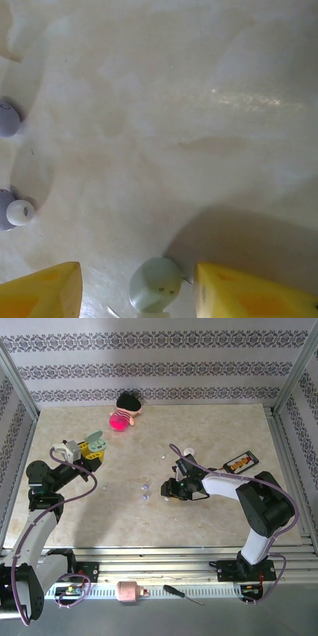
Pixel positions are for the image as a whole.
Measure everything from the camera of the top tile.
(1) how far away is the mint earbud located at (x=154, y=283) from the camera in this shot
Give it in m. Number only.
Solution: 0.094
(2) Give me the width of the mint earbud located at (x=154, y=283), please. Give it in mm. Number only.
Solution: 21
